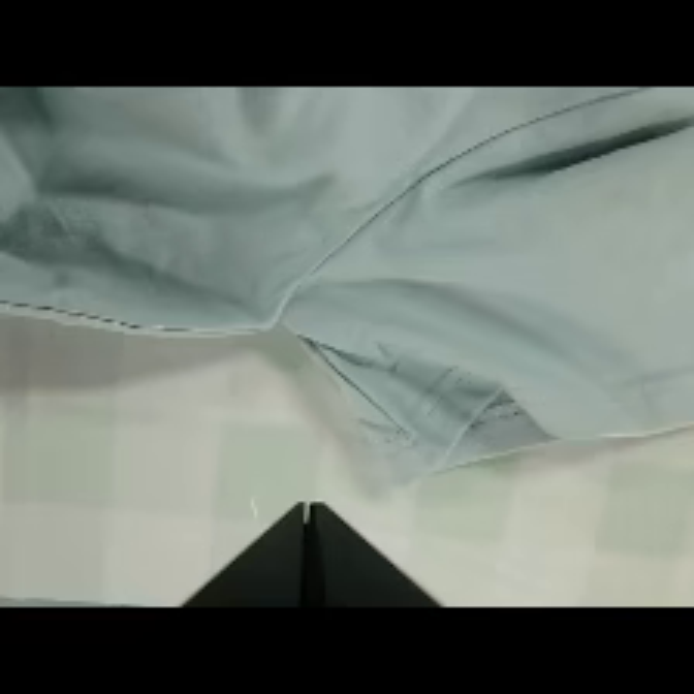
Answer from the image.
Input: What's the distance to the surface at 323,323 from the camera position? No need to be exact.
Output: 28 cm.
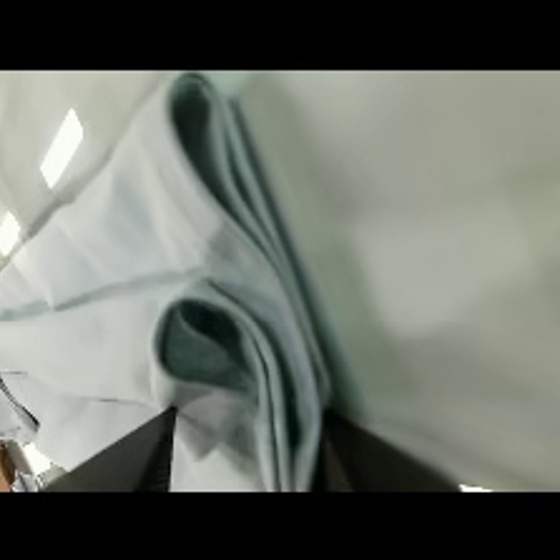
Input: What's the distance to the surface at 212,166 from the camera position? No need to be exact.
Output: 17 cm.
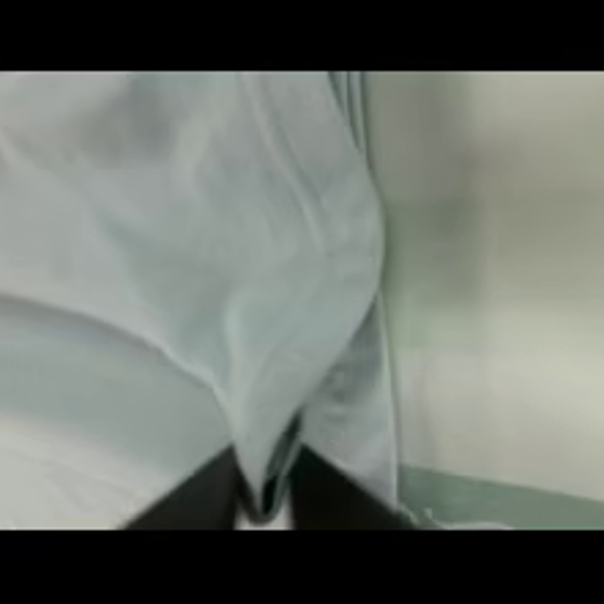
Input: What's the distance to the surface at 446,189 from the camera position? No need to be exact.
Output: 16 cm.
